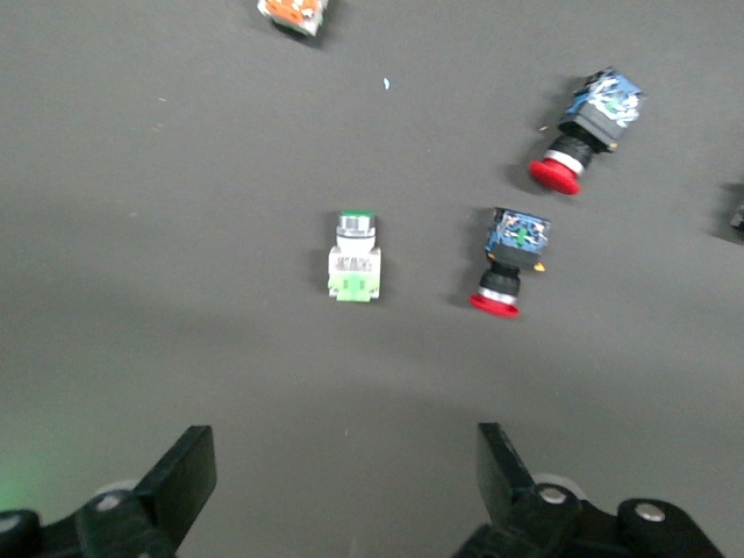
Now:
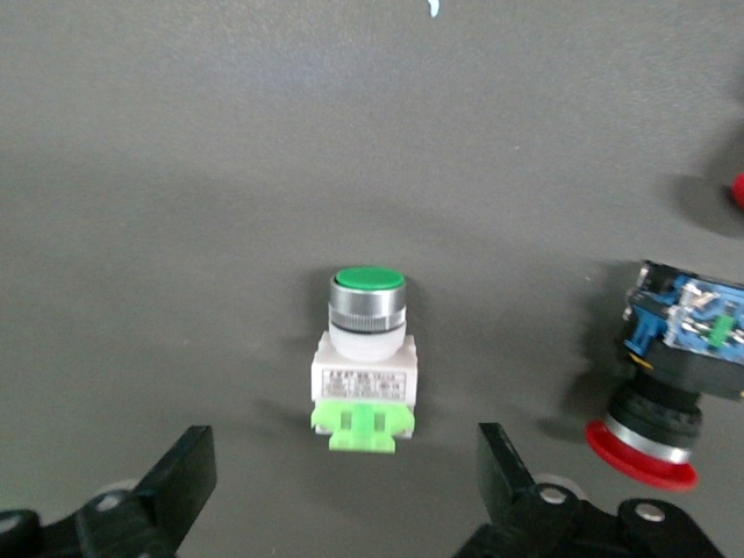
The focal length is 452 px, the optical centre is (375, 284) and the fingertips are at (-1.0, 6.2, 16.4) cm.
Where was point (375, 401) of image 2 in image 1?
[360, 273]
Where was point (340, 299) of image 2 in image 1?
[342, 222]
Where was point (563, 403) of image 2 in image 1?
[458, 284]
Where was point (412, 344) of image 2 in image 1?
[378, 249]
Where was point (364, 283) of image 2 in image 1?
[354, 214]
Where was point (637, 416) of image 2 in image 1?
[491, 282]
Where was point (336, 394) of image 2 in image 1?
[340, 269]
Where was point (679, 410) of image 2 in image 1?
[509, 278]
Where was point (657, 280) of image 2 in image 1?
[499, 216]
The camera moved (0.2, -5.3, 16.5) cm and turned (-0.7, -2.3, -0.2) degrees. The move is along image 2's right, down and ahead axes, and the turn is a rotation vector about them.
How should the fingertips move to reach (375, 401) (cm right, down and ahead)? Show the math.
In image 1: (360, 273)
Lens distortion: small
Corrected for the turn = (360, 273) rotated by (0.7, 2.3, 0.2) degrees = (378, 267)
Disparity in y = 267 - 401 = -134 px
Pixels from centre = 267 - 284 = -17 px
Depth = (focal length * move down - pixels from centre * move ahead) / disparity = (452 * (-5.3) - (-17) * 16.5) / (-134) = (-2395.6 - (-280.5)) / (-134) = -2115.1 / (-134) = 15.8 cm
Right of the camera = (x - centre x) * depth / focal length = (375 - 375) * 15.8 / 452 = 0.0 cm
Down from the camera = (y - centre y) * depth / focal length = (401 - 284) * 15.8 / 452 = 4.1 cm
Offset = (right, down, depth) - fingertips = (0.0, 4.1, 15.8) - (-1.0, 6.2, 16.4) = (1.0, -2.1, -0.6) cm
Between the fingers? no
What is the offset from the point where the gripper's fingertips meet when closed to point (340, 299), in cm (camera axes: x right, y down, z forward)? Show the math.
In image 1: (342, 222)
Lens distortion: small
Corrected for the turn = (342, 222) rotated by (0.7, 2.3, 0.2) degrees = (360, 216)
Disparity in y = 216 - 299 = -83 px
Pixels from centre = 216 - 284 = -68 px
Depth = (focal length * move down - pixels from centre * move ahead) / disparity = (452 * (-5.3) - (-68) * 16.5) / (-83) = (-2395.6 - (-1122)) / (-83) = -1273.6 / (-83) = 15.3 cm
Right of the camera = (x - centre x) * depth / focal length = (340 - 375) * 15.3 / 452 = -1.2 cm
Down from the camera = (y - centre y) * depth / focal length = (299 - 284) * 15.3 / 452 = 0.5 cm
Offset = (right, down, depth) - fingertips = (-1.2, 0.5, 15.3) - (-1.0, 6.2, 16.4) = (-0.2, -5.7, -1.1) cm
Between the fingers? no
